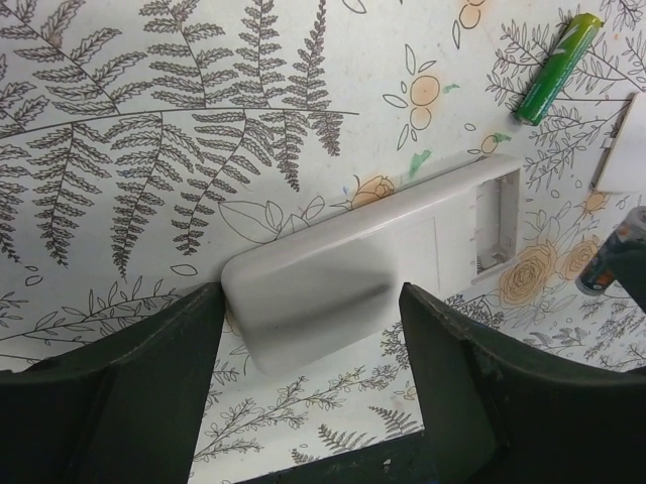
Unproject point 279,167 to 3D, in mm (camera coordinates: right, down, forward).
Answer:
(-13, -27, 139)

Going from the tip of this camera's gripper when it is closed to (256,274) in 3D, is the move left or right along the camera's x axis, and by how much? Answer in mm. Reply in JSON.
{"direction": "left", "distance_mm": 18}

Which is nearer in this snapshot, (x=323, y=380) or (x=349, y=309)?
(x=349, y=309)

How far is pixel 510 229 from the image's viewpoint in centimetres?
18.1

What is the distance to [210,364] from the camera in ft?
0.444

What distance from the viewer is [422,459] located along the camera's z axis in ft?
0.881

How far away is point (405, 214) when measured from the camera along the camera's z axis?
0.484 ft

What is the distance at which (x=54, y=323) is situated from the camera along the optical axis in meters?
0.133

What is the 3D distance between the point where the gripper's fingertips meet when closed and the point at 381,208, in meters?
0.042

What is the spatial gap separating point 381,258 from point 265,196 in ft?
0.158

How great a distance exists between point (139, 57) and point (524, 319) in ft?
0.772

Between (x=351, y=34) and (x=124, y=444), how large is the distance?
12.9 cm

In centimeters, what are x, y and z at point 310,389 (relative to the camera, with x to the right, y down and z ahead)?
(-0.2, 7.1, 19.3)

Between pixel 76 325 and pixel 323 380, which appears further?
pixel 323 380

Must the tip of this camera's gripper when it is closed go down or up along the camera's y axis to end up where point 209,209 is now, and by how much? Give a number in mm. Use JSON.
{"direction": "up", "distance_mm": 30}

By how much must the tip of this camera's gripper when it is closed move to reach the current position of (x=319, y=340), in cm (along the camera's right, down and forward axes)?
(0.3, 1.9, 0.6)

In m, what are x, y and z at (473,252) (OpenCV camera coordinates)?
(0.067, 0.003, 0.167)

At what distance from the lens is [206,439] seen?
183 millimetres

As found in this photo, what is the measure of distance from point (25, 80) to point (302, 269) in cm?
9.5

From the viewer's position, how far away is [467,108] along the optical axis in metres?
0.156

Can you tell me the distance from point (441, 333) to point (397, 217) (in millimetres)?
55

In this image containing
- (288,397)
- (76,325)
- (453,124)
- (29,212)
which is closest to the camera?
(29,212)

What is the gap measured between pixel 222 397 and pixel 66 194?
4.19 inches

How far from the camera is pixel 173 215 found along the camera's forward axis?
0.434ft

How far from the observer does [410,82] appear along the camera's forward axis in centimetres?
14.3

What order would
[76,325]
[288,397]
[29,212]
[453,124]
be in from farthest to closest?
[288,397] → [453,124] → [76,325] → [29,212]

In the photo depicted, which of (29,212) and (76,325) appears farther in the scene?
(76,325)
